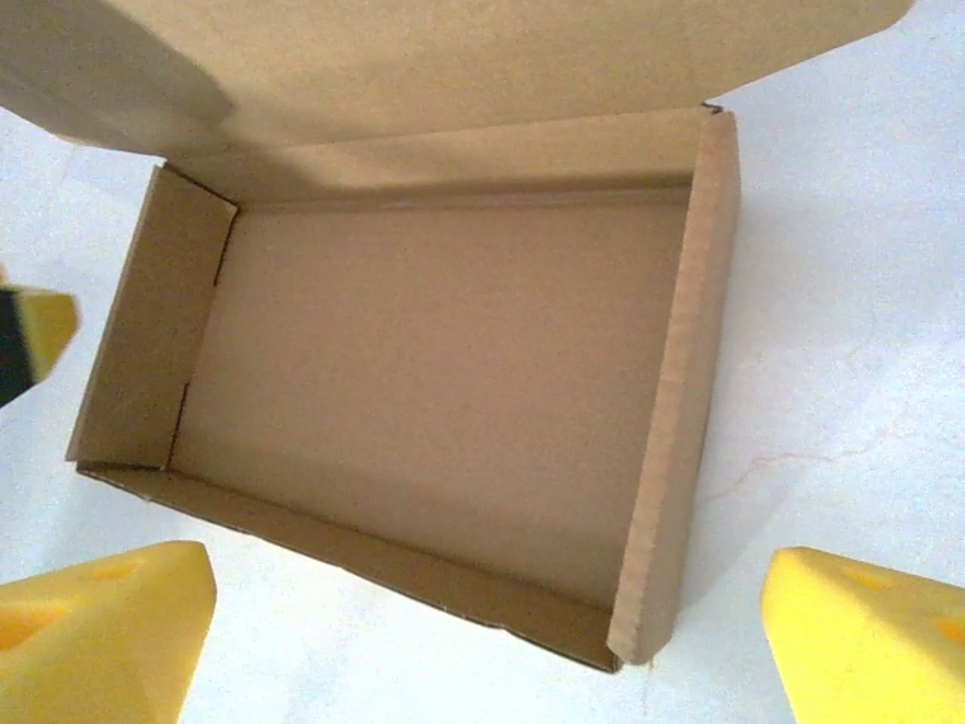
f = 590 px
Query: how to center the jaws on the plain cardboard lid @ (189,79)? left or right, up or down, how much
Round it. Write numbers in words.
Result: Eleven centimetres to the left, seven centimetres up.
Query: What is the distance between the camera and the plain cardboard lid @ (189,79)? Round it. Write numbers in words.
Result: Twenty-two centimetres.
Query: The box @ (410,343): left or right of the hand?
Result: Left.
